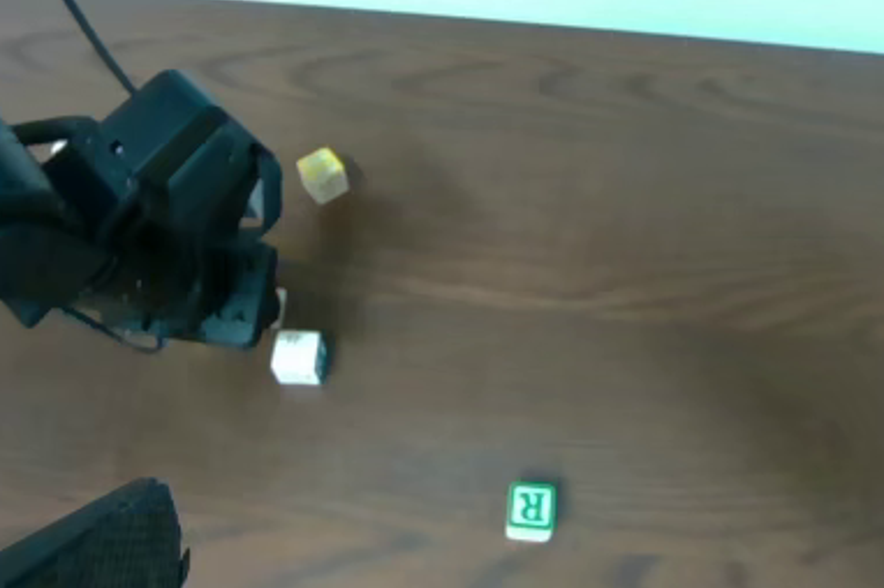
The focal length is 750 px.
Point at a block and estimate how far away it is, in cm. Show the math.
Location: (531, 496)
Endpoints: (532, 482), (532, 540)
Size in the image = 540 − 482 = 58 px
Actual size ≈ 3.7 cm
Distance = focal length × actual size ÷ size in the image = 750 × 3.7 ÷ 58 = 47.8 cm
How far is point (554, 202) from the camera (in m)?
0.66
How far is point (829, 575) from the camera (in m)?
0.50
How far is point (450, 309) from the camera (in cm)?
60.0
